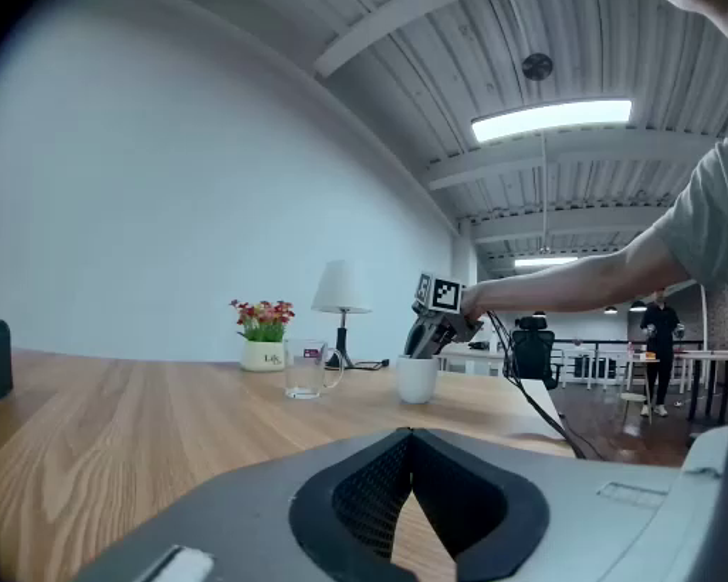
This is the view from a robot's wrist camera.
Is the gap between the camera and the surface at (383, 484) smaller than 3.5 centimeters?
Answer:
no
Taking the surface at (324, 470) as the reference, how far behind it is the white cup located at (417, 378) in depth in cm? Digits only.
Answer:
28.5
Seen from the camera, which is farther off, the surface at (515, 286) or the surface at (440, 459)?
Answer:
surface at (515, 286)
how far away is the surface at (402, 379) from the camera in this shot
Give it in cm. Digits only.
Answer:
35.5
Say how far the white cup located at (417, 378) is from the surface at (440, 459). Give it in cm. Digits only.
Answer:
29.9
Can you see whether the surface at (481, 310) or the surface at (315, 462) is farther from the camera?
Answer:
surface at (481, 310)
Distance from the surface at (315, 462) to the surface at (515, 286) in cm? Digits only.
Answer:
41.7
